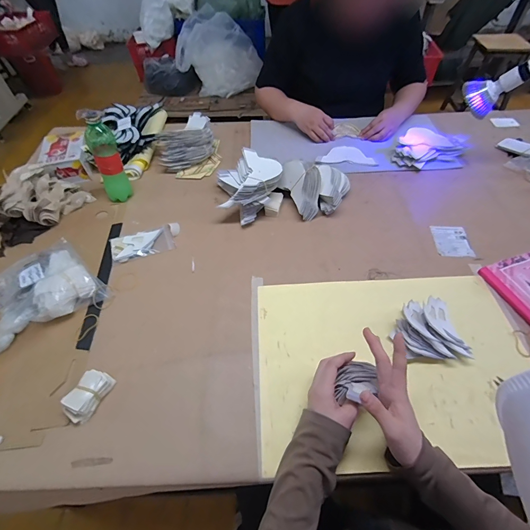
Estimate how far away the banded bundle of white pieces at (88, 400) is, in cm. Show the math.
Endpoints: (107, 373), (68, 418)
Physical span ≈ 9.1 cm
Apparent span = √((107 - 68)² + (418 - 373)²) = 60 px
Focal length ≈ 310 px
Depth = focal length × physical span / apparent span = 310 × 9.1 / 60 = 47.0 cm
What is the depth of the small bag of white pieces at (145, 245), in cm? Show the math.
Endpoints: (110, 249), (179, 232)
Physical span ≈ 15.3 cm
Apparent span = √((179 - 110)² + (249 - 232)²) = 71 px
Depth = focal length × physical span / apparent span = 310 × 15.3 / 71 = 66.8 cm
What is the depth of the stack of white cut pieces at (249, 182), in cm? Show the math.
Endpoints: (282, 167), (240, 223)
Physical span ≈ 16.8 cm
Apparent span = √((282 - 240)² + (223 - 167)²) = 70 px
Depth = focal length × physical span / apparent span = 310 × 16.8 / 70 = 74.4 cm
